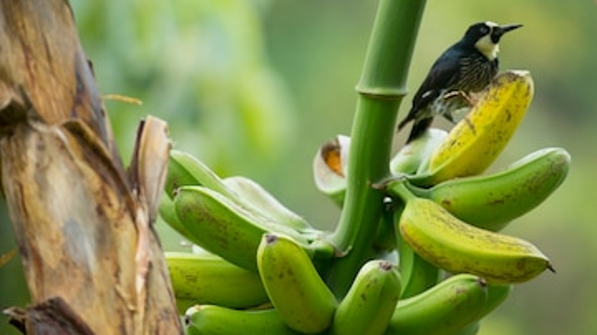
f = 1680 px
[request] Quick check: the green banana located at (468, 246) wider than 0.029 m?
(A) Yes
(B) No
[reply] (A) Yes
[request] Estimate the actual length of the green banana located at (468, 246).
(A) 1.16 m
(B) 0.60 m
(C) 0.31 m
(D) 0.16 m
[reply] (D) 0.16 m
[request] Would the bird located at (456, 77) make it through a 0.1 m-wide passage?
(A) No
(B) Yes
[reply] (B) Yes
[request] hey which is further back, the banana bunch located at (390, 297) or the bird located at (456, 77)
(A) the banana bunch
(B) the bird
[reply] (B) the bird
